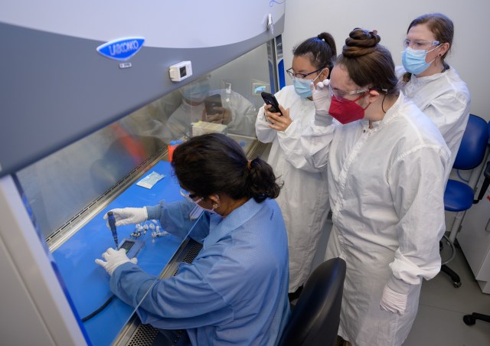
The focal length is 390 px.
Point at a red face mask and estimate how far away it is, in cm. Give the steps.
Pixel: (347, 110)
Edges: (328, 109), (364, 111)
Size in pixels = sqrt((364 - 328)^2 + (111 - 109)^2) = 36 px
Physical size: about 12.0 cm
Distance = focal length * physical size / size in pixels = 390 * 12.0 / 36 = 130.0 cm
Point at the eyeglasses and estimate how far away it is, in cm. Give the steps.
Pixel: (344, 93)
Edges: (330, 94), (387, 89)
Size in pixels = sqrt((387 - 330)^2 + (94 - 89)^2) = 57 px
Physical size: about 19.3 cm
Distance = focal length * physical size / size in pixels = 390 * 19.3 / 57 = 132.1 cm
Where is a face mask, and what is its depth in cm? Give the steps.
Pixel: (416, 60)
Edges: (401, 60), (434, 60)
Size in pixels = 434 - 401 = 33 px
Physical size: about 14.7 cm
Distance = focal length * physical size / size in pixels = 390 * 14.7 / 33 = 173.7 cm
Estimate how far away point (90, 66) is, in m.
0.788
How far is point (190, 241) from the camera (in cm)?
147.8
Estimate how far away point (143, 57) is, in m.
0.922
